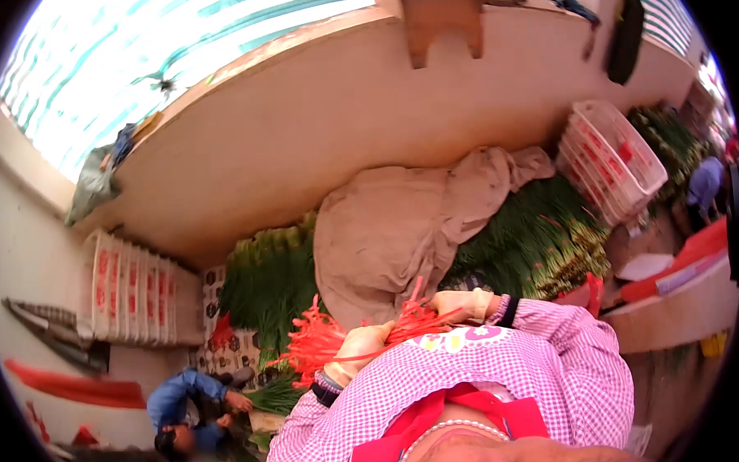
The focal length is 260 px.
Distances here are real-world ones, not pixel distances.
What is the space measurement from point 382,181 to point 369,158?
0.14 m

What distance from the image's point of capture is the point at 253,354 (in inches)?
60.36

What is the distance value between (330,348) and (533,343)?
392mm

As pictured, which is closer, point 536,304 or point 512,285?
point 536,304

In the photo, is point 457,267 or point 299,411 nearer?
point 299,411

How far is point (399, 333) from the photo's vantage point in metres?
0.43

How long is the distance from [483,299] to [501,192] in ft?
3.56

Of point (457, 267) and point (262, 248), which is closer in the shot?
point (457, 267)

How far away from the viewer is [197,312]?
171.2 centimetres

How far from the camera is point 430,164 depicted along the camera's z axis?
1385 millimetres

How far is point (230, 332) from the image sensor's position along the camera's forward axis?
1633mm

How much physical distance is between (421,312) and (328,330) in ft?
0.68

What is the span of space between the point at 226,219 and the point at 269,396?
3.775 ft

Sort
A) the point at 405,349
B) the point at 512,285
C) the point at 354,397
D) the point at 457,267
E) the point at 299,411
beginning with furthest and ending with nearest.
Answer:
the point at 457,267, the point at 512,285, the point at 299,411, the point at 405,349, the point at 354,397

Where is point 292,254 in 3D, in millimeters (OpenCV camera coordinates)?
(-457, 142, 1472)

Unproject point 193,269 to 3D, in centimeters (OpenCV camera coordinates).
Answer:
(-145.1, 33.1, 172.1)

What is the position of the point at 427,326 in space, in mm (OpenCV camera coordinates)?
(102, 167, 415)

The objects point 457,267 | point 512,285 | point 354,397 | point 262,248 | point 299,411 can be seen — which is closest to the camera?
point 354,397

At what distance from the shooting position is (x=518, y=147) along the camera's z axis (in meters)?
1.39

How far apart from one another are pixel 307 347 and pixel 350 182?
3.291 ft

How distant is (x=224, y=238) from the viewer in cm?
164.8

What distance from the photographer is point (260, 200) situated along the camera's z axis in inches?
56.28

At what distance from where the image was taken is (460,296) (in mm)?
454
